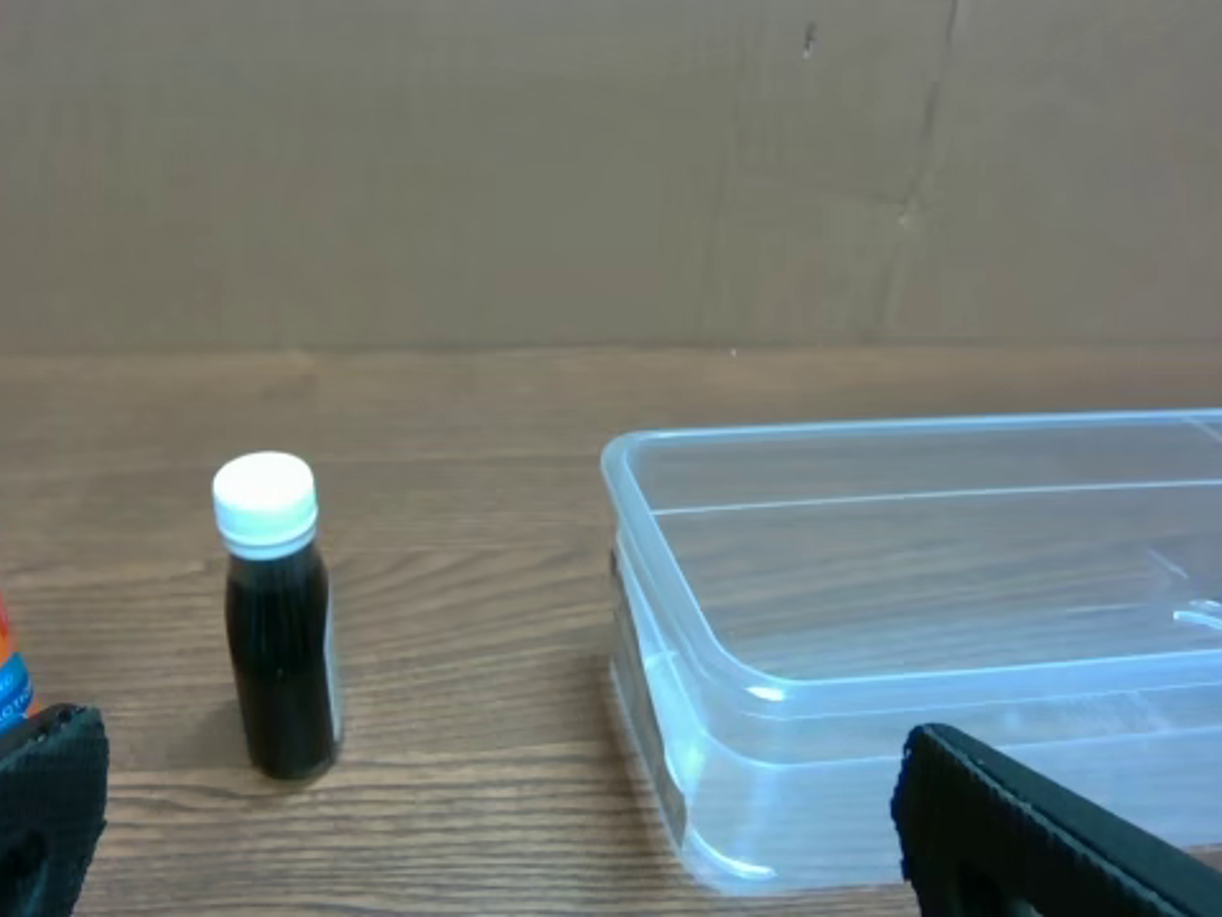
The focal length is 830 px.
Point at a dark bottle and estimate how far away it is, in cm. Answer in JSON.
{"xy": [278, 599], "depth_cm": 25.3}
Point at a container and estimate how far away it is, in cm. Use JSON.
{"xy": [1019, 576], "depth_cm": 35.7}
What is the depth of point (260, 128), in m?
0.525
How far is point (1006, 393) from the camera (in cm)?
58.0
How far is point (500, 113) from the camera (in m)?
0.537
